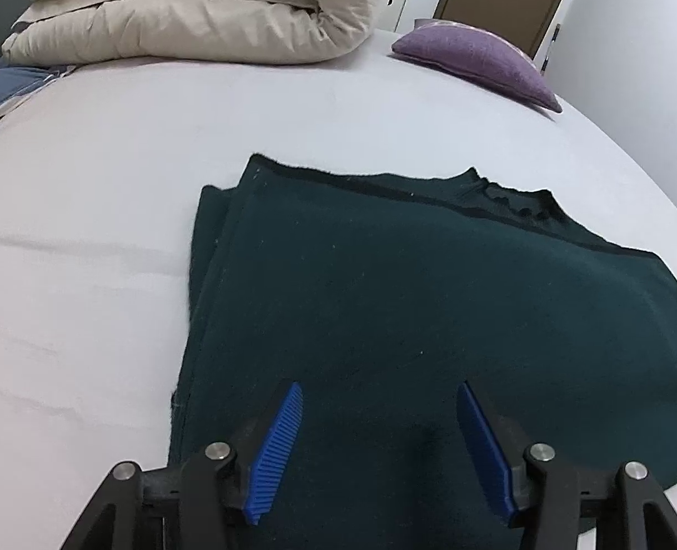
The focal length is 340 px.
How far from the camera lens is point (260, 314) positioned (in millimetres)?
151

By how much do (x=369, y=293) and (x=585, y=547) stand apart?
184mm

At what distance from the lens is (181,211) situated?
20.4cm

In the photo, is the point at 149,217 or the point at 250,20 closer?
the point at 149,217

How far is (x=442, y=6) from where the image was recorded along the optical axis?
185.5 centimetres

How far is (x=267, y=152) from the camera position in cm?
26.4

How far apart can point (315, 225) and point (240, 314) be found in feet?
0.236

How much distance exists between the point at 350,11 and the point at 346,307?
1.466ft

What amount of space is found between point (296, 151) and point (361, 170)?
57 mm

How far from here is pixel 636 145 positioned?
3.999 feet

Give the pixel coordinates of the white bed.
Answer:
(71, 256)

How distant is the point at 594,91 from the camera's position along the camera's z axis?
1.490 m

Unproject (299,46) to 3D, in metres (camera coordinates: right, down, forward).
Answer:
(-0.067, -0.335, 0.417)

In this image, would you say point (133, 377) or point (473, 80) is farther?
point (473, 80)

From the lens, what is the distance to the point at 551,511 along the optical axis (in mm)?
44

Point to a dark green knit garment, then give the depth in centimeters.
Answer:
(432, 333), 15.8 centimeters

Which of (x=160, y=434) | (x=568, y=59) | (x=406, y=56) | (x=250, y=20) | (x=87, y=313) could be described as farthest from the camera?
(x=568, y=59)

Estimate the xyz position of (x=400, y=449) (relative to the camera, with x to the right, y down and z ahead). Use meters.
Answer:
(0.024, 0.070, 0.122)

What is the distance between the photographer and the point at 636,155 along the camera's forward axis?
1.230 meters

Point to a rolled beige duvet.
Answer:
[210,5]

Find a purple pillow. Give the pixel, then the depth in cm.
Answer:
(477, 59), 58.5 cm
